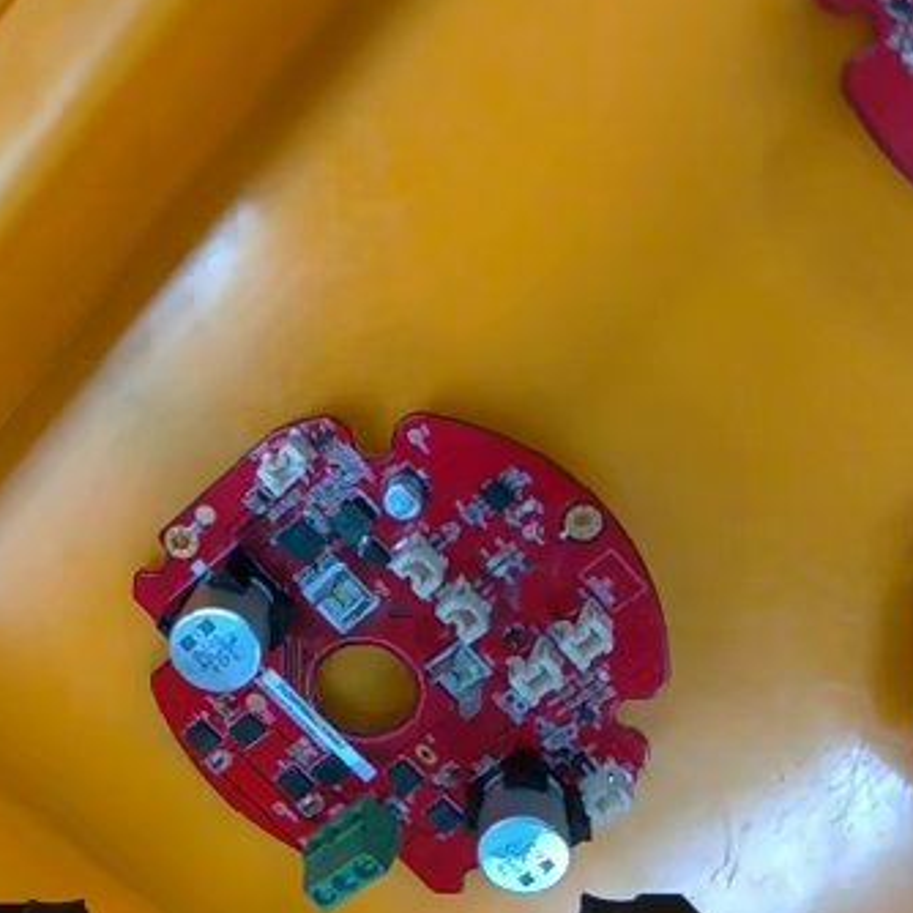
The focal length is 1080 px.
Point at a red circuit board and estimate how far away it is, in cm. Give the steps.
Location: (493, 515)
Edge pixels: (273, 433), (486, 771)
Span in the image = √((486 - 273)² + (771 - 433)²) = 400 px
True span ≈ 7.3 cm
Distance from the camera = focal length × true span / span in the image = 1080 × 7.3 / 400 = 19.7 cm
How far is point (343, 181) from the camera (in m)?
0.18
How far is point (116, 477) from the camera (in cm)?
19.5
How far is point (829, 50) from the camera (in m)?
0.18
